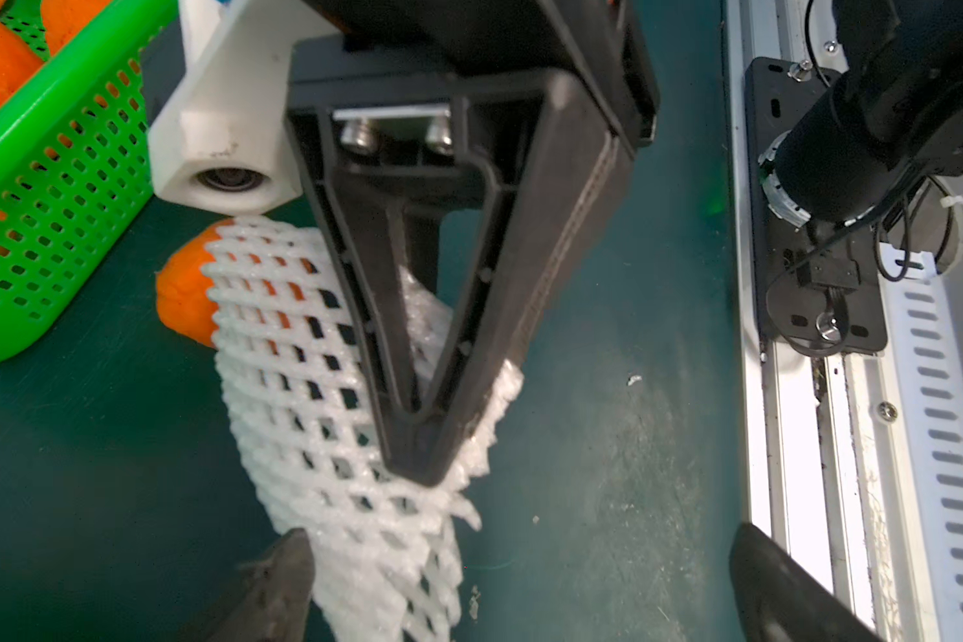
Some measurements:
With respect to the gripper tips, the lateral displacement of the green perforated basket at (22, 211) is twenty centimetres to the left.
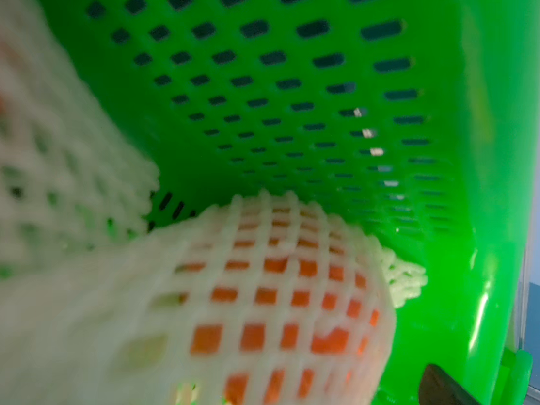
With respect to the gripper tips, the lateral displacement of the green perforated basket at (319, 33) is one centimetre to the right.
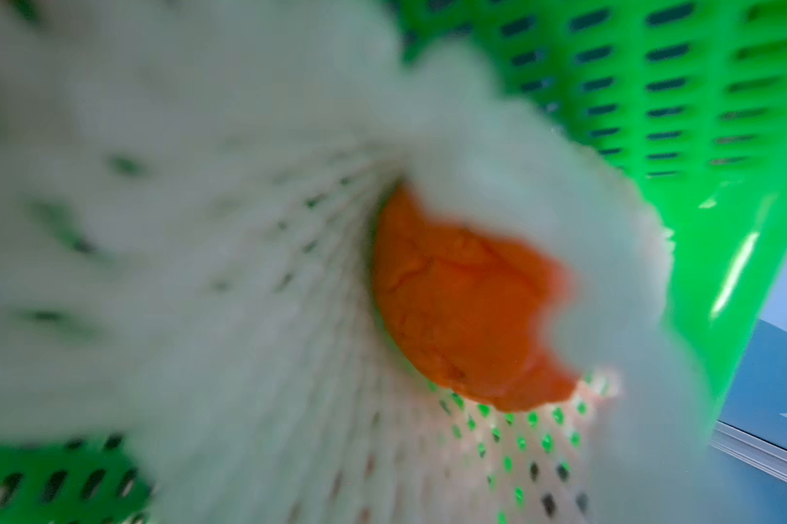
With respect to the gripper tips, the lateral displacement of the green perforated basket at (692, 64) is six centimetres to the right.
